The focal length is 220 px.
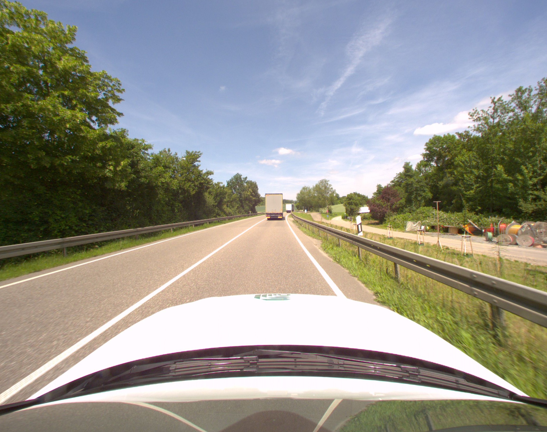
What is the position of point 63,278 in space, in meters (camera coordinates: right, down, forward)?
(-4.96, 1.46, 5.19)

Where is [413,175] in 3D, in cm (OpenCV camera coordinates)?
(3055, -870, 4906)

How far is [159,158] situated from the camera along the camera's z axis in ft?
55.7

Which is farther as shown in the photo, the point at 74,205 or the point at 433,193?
the point at 433,193

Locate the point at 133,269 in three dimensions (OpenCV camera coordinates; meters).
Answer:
(-3.80, 1.43, 5.98)

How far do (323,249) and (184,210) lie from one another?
19229 millimetres

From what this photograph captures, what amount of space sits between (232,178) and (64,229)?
1861 inches

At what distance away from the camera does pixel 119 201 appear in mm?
14705

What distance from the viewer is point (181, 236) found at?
1391 centimetres

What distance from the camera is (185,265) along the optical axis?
20.8ft

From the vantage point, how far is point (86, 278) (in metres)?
5.19

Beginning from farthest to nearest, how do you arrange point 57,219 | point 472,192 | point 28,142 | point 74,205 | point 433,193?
point 433,193 > point 472,192 > point 74,205 > point 57,219 > point 28,142

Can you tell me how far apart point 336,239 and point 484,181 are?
139ft

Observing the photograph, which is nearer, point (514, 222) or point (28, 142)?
point (28, 142)

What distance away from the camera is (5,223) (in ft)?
26.8

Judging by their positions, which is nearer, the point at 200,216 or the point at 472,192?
the point at 200,216

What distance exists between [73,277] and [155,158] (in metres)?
14.1

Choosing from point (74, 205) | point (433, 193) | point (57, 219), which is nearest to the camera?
point (57, 219)

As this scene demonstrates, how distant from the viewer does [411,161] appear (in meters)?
49.9

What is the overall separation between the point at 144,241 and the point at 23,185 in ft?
16.5

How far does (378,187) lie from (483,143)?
27785mm

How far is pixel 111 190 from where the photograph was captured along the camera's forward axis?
13.6 m

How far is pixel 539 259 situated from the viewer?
18704 mm
